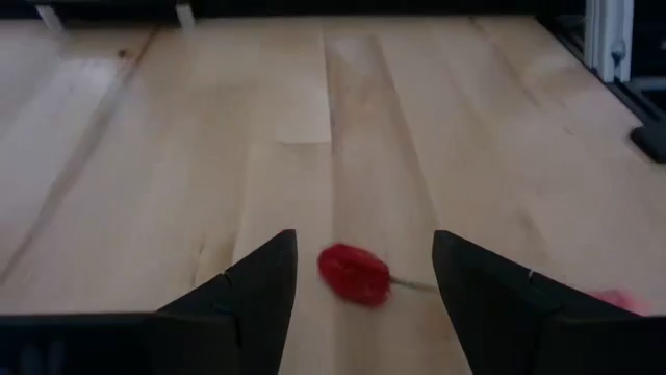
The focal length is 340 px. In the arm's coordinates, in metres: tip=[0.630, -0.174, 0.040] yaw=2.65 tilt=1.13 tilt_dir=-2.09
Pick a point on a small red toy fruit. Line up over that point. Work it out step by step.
Small red toy fruit: pixel (354, 275)
Going straight down, the gripper lands at: (357, 298)
Error right in the image ≈ 0.000 m
Error up in the image ≈ 0.009 m
Image right, in the arm's axes = (cos(yaw), sin(yaw)) = (cos(2.65), sin(2.65)) = (-0.882, 0.472)
Image up, in the arm's axes = (-sin(yaw), cos(yaw)) = (-0.472, -0.882)
Move = error right · image right + error up · image up = 0.000 · (-0.882, 0.472) + 0.009 · (-0.472, -0.882) = (-0.004, -0.008) m
Goal = tip + move = (0.630, -0.174) + (-0.004, -0.008) = (0.626, -0.182) m
Length of the move = √((-0.004)² + (-0.008)²) = 0.009 m
Lined up before the move (within 0.02 m)? 0.009 < 0.02, so yes
